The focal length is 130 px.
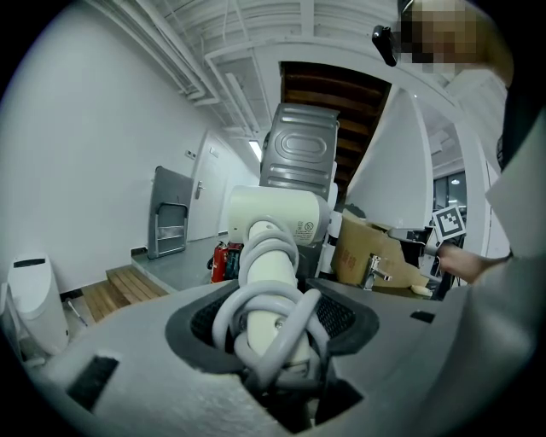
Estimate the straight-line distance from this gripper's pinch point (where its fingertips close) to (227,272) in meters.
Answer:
1.397

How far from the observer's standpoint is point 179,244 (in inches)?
65.01

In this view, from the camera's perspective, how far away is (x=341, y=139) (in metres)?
1.574

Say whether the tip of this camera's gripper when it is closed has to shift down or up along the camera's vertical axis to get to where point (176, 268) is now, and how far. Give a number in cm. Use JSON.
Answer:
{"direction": "down", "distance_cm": 56.4}

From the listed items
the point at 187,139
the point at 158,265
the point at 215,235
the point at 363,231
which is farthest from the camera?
the point at 215,235

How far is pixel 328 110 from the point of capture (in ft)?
2.559

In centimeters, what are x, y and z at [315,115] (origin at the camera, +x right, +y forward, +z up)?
(31.3, 79.5, 76.1)

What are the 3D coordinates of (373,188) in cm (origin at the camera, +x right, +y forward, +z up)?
(137.2, 149.2, 39.4)

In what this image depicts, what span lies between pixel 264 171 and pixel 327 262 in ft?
3.575

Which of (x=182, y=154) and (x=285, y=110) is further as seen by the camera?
(x=182, y=154)

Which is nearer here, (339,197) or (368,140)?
(368,140)

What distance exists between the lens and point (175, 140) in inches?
54.76

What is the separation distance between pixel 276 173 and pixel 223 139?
240.7 cm

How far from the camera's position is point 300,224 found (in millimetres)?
128

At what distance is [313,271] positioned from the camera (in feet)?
2.678

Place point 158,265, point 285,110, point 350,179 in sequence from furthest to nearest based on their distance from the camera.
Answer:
point 350,179 > point 158,265 > point 285,110

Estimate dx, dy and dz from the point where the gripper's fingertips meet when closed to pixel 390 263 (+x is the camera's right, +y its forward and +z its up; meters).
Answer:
(0.568, 0.375, -0.177)

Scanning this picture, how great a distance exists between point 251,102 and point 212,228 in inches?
102.74

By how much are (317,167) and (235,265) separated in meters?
1.240

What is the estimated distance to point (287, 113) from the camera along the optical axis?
0.823 metres

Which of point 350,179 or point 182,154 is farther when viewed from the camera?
point 350,179

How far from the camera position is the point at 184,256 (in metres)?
1.605

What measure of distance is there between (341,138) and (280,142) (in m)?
1.346

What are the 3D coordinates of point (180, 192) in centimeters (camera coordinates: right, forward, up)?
(-129.8, 155.2, 34.0)

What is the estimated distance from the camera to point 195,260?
157.6cm

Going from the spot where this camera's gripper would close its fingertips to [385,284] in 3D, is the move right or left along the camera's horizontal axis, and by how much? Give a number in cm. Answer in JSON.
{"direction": "right", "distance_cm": 57.9}

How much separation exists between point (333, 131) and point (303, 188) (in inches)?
19.66
